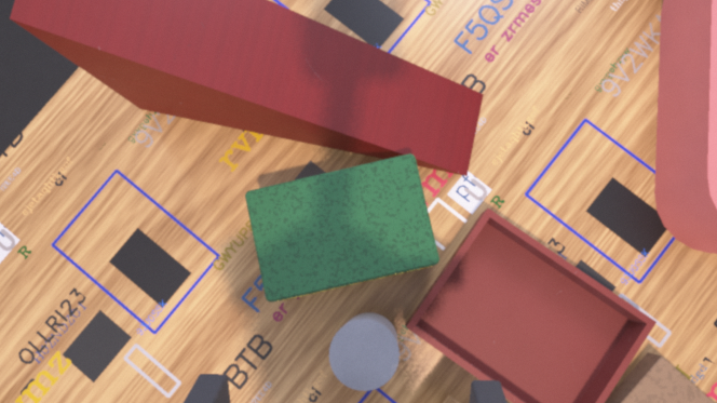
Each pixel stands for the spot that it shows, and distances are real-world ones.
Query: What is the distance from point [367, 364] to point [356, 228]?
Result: 0.064 m
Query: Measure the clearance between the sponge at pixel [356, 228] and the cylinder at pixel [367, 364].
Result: 0.017 m
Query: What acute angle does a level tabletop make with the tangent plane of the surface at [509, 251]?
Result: 0°
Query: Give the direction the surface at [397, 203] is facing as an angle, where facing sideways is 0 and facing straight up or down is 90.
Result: 90°
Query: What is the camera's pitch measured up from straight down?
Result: 10°
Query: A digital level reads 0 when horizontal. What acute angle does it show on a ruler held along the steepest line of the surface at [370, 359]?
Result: 0°
